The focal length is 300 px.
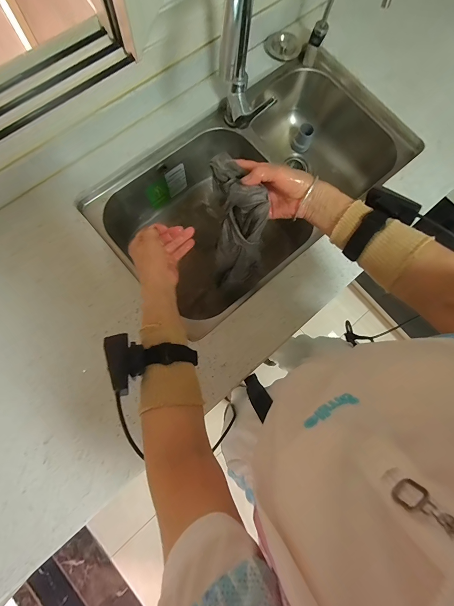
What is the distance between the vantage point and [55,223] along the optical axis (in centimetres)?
60.6

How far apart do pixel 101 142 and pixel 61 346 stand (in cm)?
43.9

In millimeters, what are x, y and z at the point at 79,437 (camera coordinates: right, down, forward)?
(-258, 236, 521)

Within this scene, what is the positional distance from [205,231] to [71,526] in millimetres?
736

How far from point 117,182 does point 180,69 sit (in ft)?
0.926

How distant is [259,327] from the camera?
1.953ft

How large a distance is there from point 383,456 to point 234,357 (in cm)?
38.1

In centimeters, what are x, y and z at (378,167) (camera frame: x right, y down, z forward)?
(42.1, -37.7, 83.0)

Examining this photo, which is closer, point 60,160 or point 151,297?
point 151,297

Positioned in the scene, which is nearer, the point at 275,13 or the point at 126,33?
the point at 126,33

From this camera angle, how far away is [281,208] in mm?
456

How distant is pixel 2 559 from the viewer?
48.4 cm

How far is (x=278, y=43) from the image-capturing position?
2.413 feet

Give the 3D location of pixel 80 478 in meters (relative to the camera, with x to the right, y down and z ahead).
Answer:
(-0.252, 0.302, 0.513)

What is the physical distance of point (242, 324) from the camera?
0.592m

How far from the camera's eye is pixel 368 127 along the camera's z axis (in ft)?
2.589

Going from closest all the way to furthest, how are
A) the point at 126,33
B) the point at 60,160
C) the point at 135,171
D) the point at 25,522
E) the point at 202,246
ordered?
1. the point at 25,522
2. the point at 126,33
3. the point at 60,160
4. the point at 135,171
5. the point at 202,246

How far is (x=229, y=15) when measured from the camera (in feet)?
1.308

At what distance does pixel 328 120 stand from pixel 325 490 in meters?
0.944

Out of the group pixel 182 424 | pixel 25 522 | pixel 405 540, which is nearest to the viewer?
pixel 405 540

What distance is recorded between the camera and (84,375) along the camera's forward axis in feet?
1.775

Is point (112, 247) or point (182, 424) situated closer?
point (182, 424)

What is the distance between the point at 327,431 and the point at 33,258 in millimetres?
613
